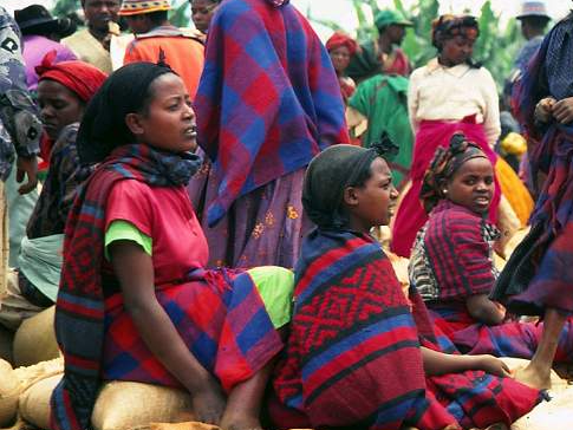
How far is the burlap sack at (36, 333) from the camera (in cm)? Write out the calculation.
Edge pixels: (54, 307), (14, 364)
True span ≈ 33.3 cm
Span in the image = √((54 − 14)² + (364 − 307)²) = 70 px
Focal length ≈ 1300 px
Distance = focal length × true span ÷ span in the image = 1300 × 33.3 ÷ 70 = 618.4 cm
